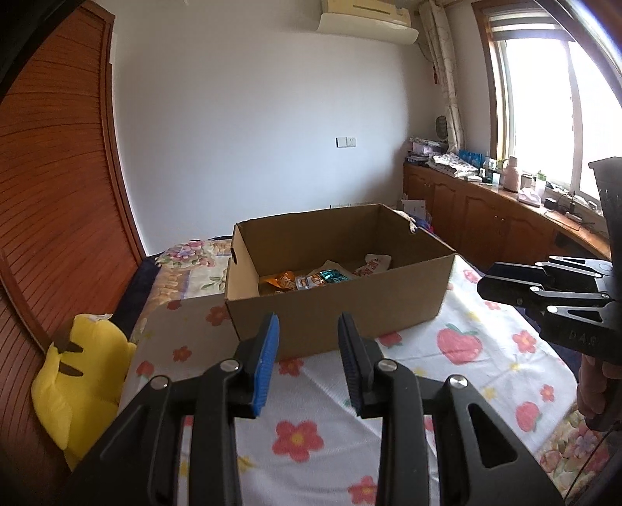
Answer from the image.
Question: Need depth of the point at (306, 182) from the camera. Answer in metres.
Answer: Depth: 1.93 meters.

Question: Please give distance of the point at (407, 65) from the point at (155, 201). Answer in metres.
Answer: That's roughly 2.56 meters.

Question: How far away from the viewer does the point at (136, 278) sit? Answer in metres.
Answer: 0.83 meters or so.

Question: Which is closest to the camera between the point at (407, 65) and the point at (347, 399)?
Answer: The point at (347, 399) is the nearer one.

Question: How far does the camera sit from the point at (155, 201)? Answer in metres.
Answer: 1.69 meters from the camera.

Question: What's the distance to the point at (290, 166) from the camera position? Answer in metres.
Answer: 1.83 meters from the camera.

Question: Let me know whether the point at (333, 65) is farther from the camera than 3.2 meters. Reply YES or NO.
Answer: NO

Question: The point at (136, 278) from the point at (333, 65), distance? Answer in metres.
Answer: Close to 1.99 meters.

